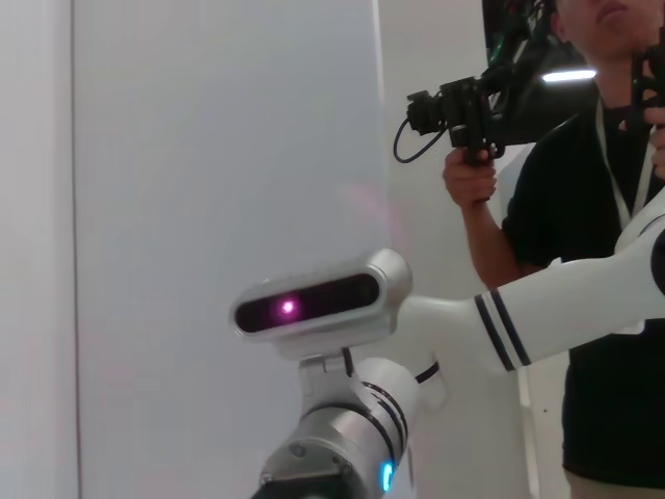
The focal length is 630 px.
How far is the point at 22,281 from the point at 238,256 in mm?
236

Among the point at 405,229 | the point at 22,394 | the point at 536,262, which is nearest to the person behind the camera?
the point at 22,394

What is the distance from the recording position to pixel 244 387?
2.443 ft

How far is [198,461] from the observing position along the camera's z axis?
731 mm

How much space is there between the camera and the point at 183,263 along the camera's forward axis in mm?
773

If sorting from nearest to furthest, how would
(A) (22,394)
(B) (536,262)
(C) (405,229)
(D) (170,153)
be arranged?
(A) (22,394), (D) (170,153), (B) (536,262), (C) (405,229)

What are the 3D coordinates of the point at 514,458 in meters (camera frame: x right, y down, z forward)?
(0.493, 0.539, 1.665)

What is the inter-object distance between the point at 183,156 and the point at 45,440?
0.361 meters

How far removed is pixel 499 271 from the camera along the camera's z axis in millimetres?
1010

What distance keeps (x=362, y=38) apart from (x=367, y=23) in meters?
0.024

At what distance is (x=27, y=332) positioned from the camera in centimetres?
66.5

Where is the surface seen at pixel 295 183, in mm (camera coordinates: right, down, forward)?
(-37, -86, 786)

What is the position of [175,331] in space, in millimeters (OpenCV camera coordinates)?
(-180, 94, 759)

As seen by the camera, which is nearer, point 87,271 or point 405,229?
point 87,271

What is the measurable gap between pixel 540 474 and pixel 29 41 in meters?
1.511

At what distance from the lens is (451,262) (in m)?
1.760

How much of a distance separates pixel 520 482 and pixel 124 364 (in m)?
1.258

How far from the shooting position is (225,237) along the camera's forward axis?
777 mm

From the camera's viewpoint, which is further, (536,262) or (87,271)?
(536,262)

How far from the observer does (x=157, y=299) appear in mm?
766

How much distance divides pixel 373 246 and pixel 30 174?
1.307 feet

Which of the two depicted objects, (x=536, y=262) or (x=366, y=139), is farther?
(x=536, y=262)

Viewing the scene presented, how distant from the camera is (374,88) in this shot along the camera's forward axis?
80.5 cm
